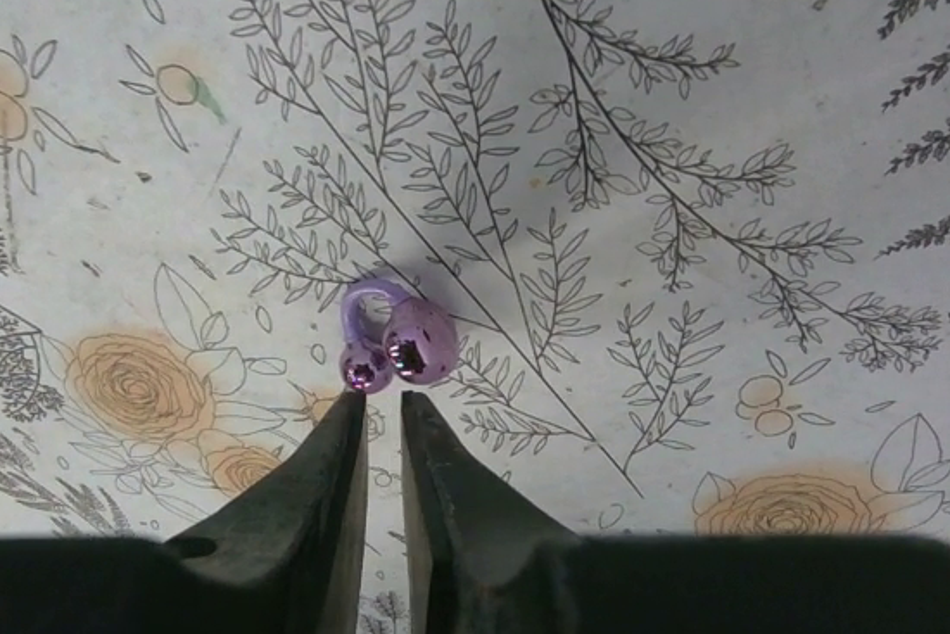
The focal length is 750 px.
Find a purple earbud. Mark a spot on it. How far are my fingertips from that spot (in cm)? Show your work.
Where the fingertips would meet: pixel (383, 406), depth ≈ 14.9 cm
Purple earbud: pixel (418, 349), depth ≈ 15.8 cm
Forward = object depth - fingertip depth = 15.8 - 14.9 = 0.9 cm
Right of the fingertips ≈ 0.8 cm
Down from the fingertips ≈ -1.1 cm
Total distance = √(forward² + right² + down²) = √(0.9² + 0.8² + (-1.1)²) = 1.6 cm
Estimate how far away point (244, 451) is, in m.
0.207
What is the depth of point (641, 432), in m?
0.180
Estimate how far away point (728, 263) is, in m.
0.149
